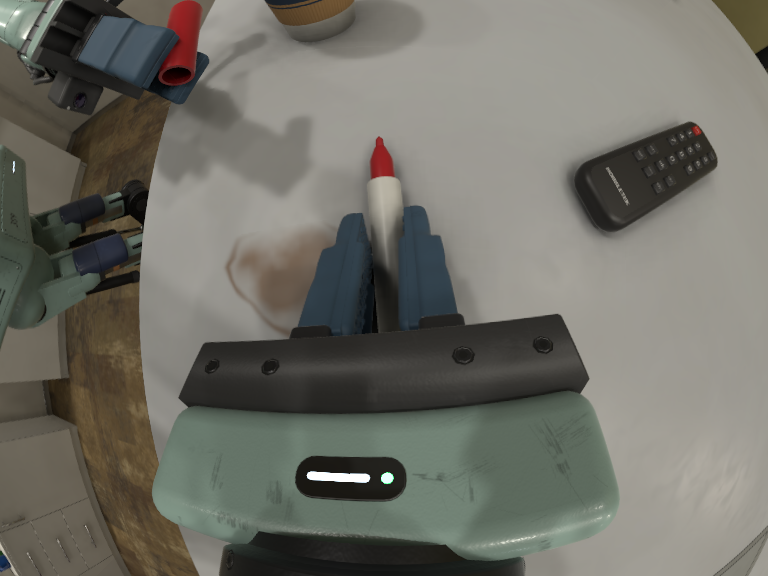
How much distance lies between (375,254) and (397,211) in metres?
0.02

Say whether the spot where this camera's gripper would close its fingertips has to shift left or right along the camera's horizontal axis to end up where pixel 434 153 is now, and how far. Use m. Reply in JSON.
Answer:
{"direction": "right", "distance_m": 0.028}

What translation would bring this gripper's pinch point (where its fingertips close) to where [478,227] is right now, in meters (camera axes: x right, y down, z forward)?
(0.050, -0.006, 0.009)

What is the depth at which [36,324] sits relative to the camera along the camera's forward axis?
1.038ft

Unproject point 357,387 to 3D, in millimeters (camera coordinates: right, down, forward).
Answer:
(-5, 20, 59)

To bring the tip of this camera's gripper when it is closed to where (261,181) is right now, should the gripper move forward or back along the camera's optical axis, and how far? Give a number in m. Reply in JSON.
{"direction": "forward", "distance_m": 0.027}

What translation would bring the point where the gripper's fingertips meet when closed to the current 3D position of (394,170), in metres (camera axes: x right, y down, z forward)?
(0.005, -0.041, 0.018)

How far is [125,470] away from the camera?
37.47 inches

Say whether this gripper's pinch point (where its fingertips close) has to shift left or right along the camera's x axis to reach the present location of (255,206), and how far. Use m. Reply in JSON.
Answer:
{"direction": "left", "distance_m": 0.082}

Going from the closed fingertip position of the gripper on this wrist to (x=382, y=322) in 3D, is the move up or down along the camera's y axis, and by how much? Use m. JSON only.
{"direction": "down", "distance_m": 0.043}

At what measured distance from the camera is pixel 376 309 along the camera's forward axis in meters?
0.16

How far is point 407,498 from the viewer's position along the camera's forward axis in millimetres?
40

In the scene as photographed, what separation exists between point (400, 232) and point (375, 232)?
0.040 feet

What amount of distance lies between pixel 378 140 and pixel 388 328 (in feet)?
0.34

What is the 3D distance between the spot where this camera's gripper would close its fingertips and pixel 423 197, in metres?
0.03

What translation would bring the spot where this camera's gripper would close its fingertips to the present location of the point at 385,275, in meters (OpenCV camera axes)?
(-0.001, 0.021, -0.006)

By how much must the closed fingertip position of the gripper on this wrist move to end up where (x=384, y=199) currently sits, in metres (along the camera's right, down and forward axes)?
(-0.001, -0.017, -0.002)

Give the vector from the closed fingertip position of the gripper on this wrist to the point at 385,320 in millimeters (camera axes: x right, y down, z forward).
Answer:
(-1, 42, -8)

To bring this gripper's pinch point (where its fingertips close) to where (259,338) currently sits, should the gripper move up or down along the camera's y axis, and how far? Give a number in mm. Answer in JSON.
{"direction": "down", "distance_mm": 56}

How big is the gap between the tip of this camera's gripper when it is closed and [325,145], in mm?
77
